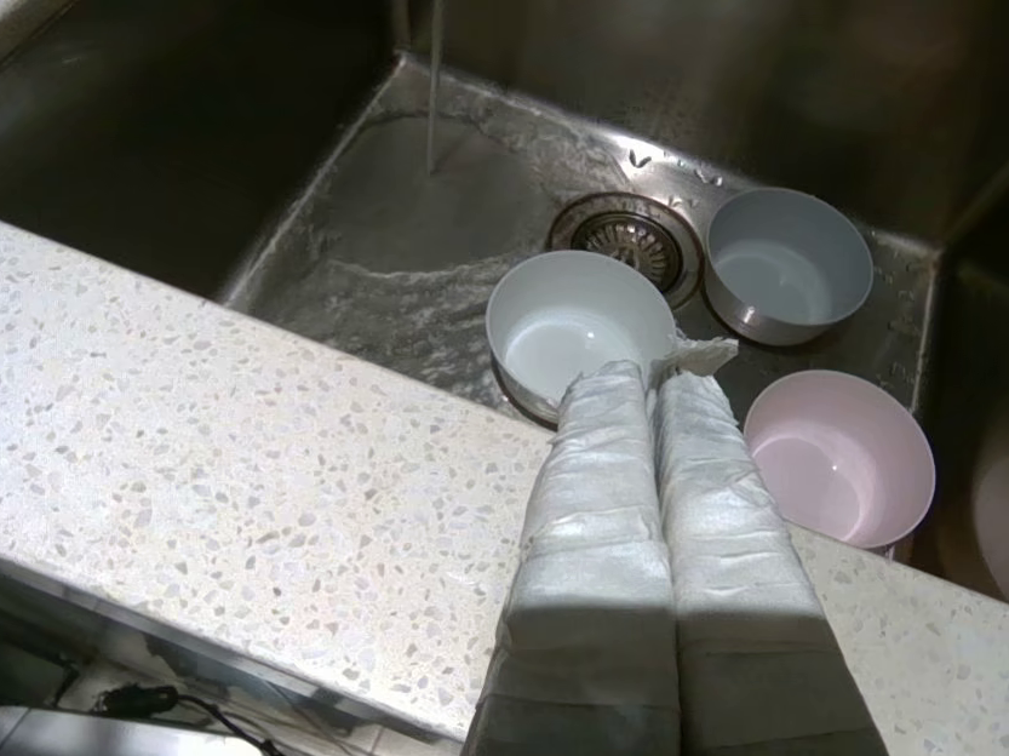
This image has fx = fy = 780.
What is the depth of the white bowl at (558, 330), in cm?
54.0
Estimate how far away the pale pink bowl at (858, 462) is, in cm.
51.3
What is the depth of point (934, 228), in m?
0.62
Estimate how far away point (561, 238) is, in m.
0.59
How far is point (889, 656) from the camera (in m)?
0.23
